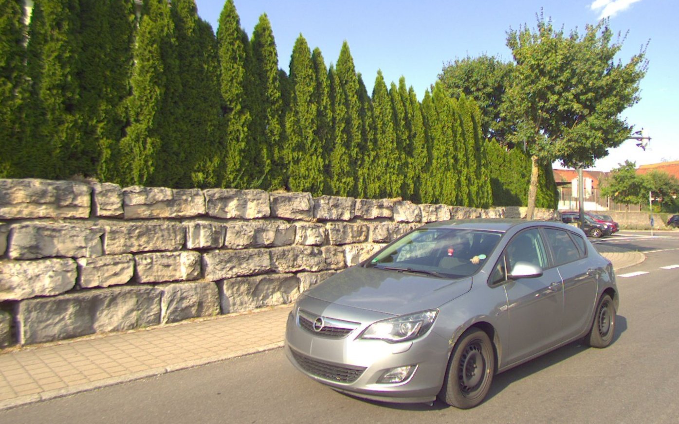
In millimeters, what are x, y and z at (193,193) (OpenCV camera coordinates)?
(-2208, -265, 7337)

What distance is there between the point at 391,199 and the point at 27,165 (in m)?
6.85

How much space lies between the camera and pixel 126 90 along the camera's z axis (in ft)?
23.3

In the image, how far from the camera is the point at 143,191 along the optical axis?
22.3 feet

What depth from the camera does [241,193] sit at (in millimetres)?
8000

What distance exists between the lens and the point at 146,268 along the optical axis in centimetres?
655

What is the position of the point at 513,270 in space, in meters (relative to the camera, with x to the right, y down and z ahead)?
(1.56, 0.51, 4.30)

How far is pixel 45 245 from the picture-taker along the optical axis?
5.80m

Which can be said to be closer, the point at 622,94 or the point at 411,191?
the point at 411,191

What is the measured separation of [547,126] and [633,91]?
2798 millimetres

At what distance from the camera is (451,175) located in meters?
12.9

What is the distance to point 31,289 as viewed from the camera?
554 centimetres

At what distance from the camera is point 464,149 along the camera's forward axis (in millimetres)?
13684

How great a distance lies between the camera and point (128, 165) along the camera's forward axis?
22.6ft

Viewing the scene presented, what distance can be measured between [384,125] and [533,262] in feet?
22.3

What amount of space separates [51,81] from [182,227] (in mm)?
2458

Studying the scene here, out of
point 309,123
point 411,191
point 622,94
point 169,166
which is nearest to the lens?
point 169,166

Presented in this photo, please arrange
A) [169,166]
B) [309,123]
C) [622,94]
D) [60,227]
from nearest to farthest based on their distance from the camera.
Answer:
[60,227], [169,166], [309,123], [622,94]

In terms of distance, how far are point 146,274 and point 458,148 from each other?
951 cm

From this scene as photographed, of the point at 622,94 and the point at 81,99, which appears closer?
the point at 81,99

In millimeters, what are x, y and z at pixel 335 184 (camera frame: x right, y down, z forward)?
(-74, -541, 9806)

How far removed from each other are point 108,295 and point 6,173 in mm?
1842
